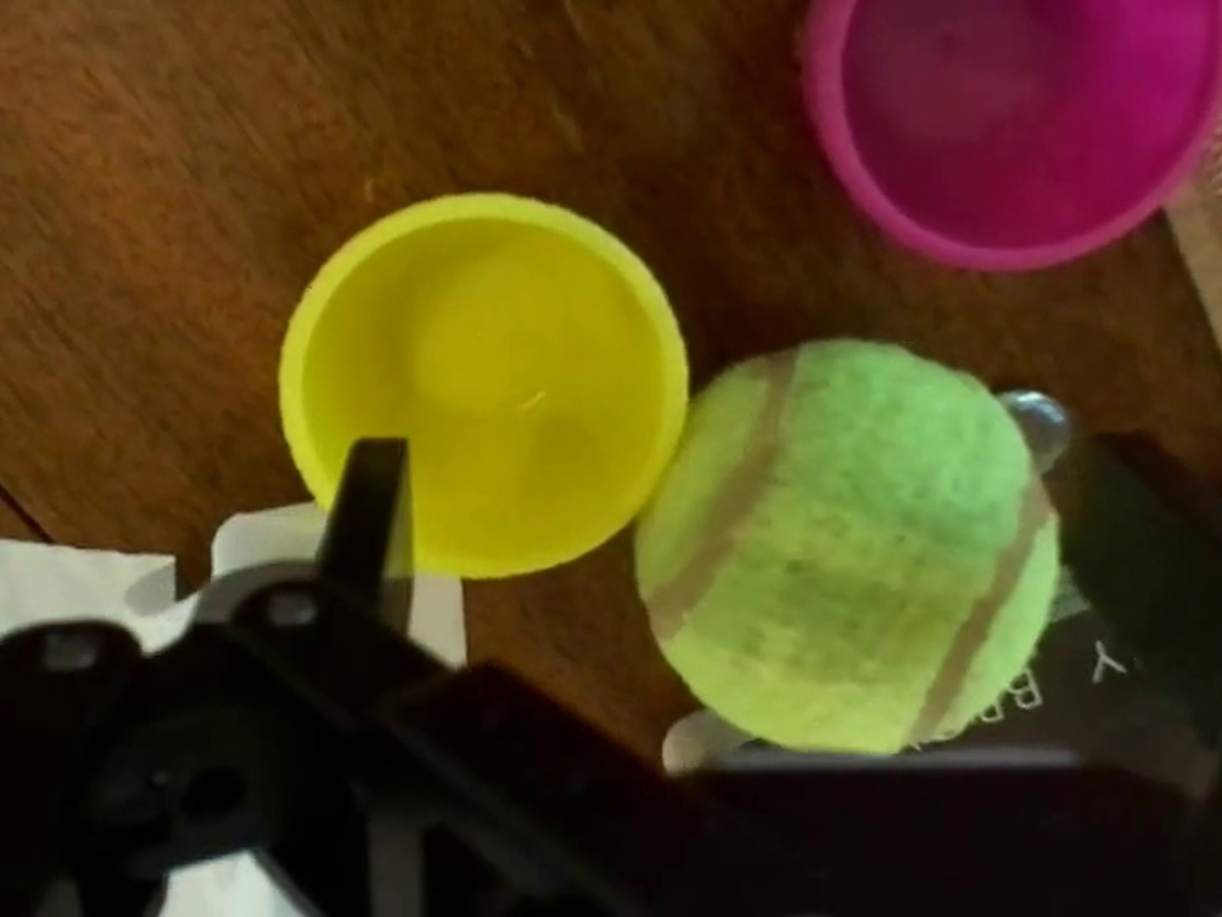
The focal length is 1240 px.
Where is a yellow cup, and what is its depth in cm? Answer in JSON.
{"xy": [511, 357], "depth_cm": 21.2}
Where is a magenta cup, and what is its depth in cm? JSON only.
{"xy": [1024, 53], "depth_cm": 20.1}
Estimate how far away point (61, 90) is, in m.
0.198
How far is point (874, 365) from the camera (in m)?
0.181
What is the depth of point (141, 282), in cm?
20.8
